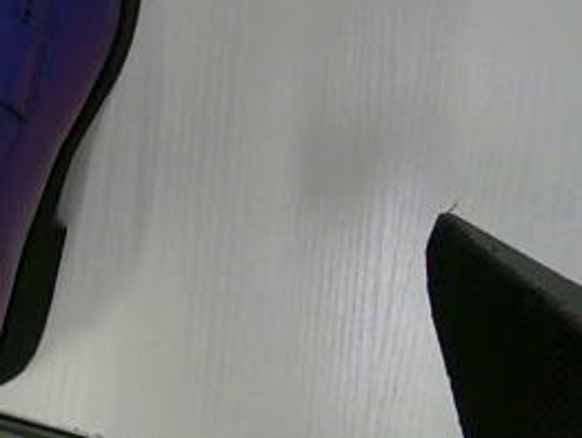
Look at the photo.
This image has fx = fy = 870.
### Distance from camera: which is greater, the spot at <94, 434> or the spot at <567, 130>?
spot at <94, 434>

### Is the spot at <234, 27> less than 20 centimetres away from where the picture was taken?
nope

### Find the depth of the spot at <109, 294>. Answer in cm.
36.3

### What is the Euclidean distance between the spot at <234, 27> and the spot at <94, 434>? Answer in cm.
18.3

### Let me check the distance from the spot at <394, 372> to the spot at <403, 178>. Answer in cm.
7.3

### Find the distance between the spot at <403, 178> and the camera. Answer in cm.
32.6

